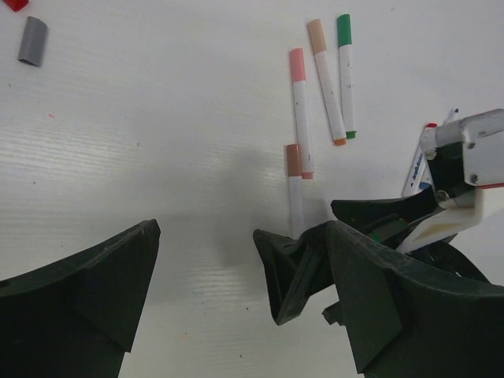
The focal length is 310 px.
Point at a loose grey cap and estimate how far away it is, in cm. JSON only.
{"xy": [33, 41], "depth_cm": 21.2}
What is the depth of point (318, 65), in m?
0.30
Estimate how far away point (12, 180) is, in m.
0.21
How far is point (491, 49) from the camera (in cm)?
39.5
